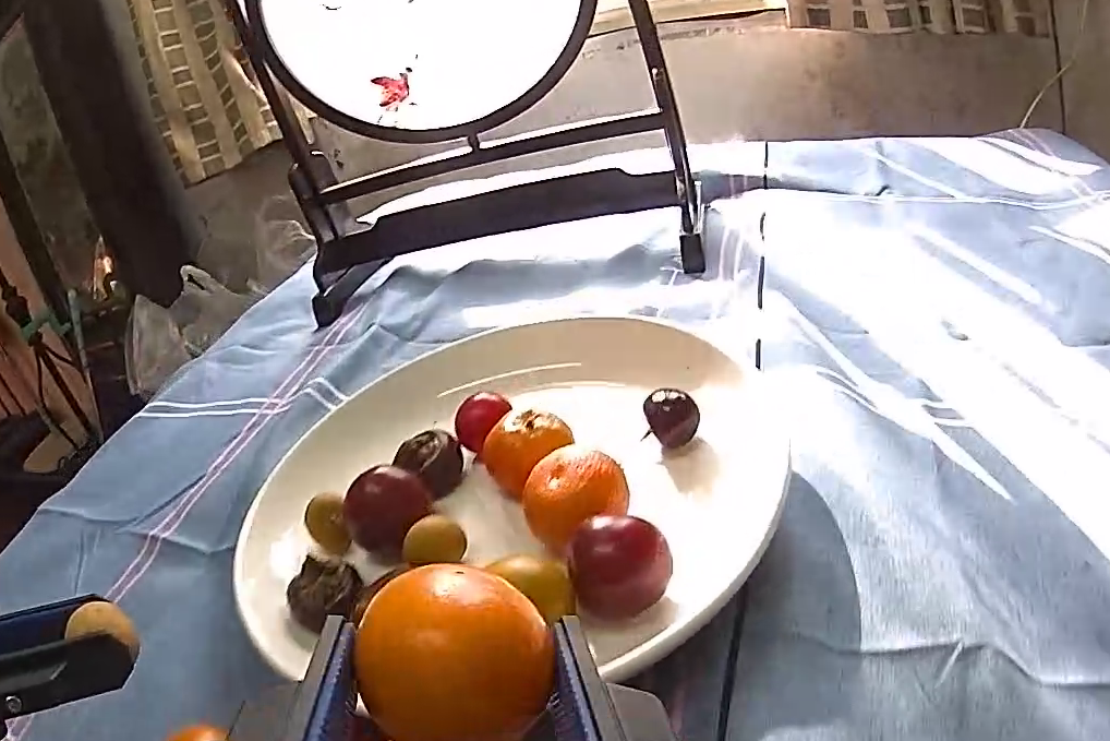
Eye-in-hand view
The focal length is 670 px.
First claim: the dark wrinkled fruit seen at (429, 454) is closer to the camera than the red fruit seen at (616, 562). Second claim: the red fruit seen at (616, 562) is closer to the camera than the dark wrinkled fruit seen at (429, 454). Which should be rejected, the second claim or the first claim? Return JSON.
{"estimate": "the first claim"}
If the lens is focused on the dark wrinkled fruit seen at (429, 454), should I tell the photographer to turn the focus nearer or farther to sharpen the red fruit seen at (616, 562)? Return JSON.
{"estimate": "nearer"}
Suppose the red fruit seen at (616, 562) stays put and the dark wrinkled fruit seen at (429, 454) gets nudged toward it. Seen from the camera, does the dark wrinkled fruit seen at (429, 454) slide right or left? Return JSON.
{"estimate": "right"}
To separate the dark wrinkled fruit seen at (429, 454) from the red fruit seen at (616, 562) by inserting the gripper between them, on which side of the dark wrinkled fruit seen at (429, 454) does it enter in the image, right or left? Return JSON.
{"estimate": "right"}
